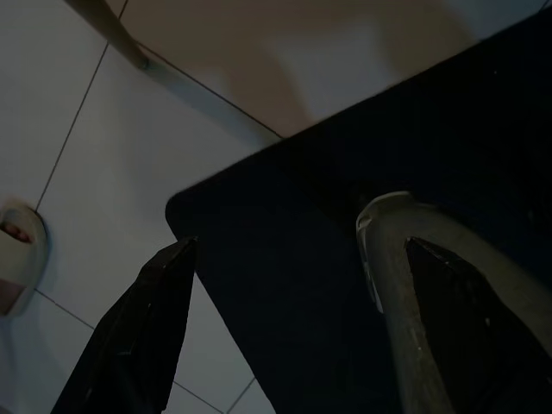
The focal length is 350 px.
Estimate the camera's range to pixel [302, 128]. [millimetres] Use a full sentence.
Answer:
From where the picture was taken, pixel [302, 128] is about 536 millimetres away.
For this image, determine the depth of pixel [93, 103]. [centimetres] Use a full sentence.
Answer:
In camera coordinates, pixel [93, 103] has a depth of 54.2 centimetres.
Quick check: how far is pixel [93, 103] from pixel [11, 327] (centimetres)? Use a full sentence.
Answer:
Between pixel [93, 103] and pixel [11, 327], the distance is 45.0 centimetres.
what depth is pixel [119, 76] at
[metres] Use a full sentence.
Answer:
Pixel [119, 76] has a depth from the camera of 0.529 metres.
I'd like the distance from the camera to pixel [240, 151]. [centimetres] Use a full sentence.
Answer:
Seen from the camera, pixel [240, 151] lies at a depth of 54.8 centimetres.
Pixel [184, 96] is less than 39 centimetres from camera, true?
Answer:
No.
